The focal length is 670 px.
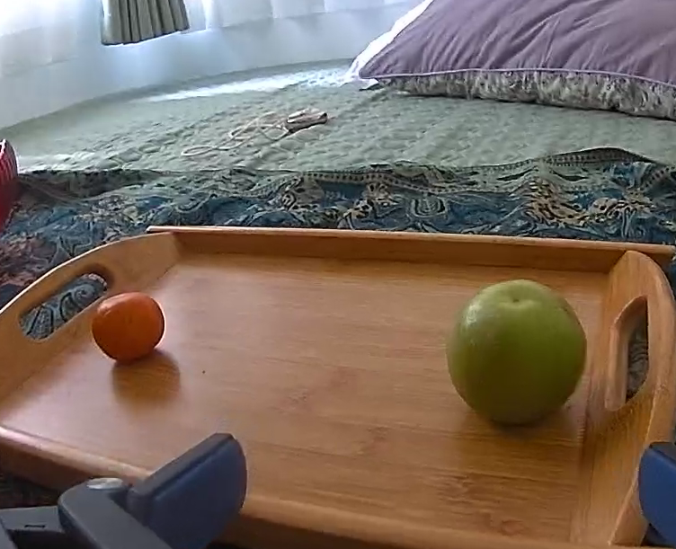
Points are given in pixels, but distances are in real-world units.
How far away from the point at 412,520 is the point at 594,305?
0.593 feet

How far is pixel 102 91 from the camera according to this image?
6.302 feet

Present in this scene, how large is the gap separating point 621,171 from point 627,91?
0.33 meters

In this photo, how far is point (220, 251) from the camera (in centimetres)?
49.2

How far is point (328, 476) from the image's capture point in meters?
0.26

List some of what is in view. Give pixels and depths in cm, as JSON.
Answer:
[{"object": "tray", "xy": [361, 428], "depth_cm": 28.4}]

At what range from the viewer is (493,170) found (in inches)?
24.91

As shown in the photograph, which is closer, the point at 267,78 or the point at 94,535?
the point at 94,535

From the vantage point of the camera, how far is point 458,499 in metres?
0.23

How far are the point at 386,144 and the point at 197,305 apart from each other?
0.43m

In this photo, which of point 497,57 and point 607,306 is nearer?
point 607,306

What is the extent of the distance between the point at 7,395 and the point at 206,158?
1.860ft

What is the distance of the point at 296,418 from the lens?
0.976 ft

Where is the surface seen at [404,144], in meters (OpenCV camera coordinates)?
(0.078, -0.156, 0.792)

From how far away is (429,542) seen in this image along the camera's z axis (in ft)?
0.63

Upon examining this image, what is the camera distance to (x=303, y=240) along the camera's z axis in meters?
0.46

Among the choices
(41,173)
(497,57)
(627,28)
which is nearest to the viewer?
(41,173)

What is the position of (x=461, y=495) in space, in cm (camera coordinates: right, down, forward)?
(4.4, 8.2, 23.7)
